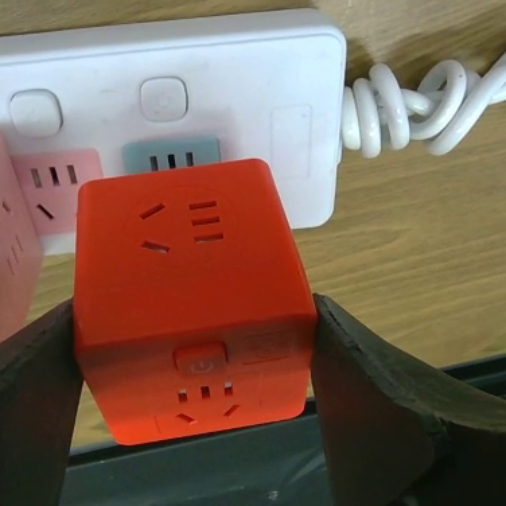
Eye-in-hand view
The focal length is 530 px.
### Which direction, left or right as seen in the image, should the red cube plug be nudged to get it closer to the power strip?
left

### Suppose the power strip stays put and the red cube plug gets nudged away from it. Seen from the camera, does the red cube plug slide left or right?
right

